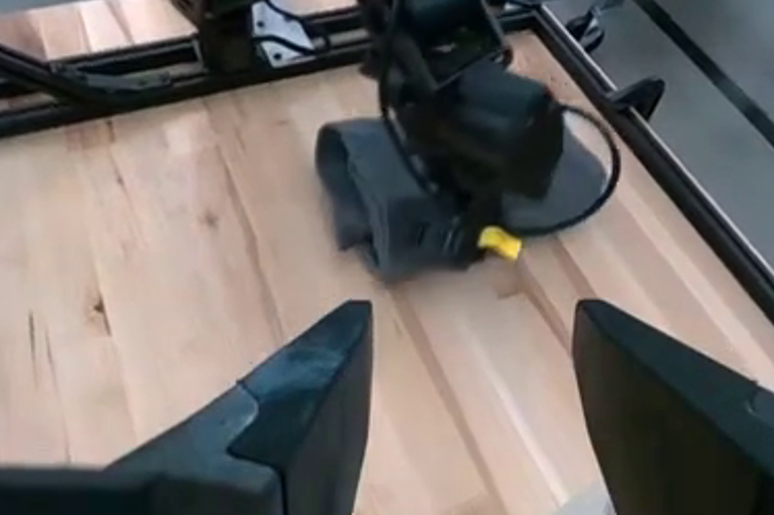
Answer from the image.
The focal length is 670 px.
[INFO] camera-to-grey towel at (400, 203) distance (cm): 52.9
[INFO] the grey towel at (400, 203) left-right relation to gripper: left
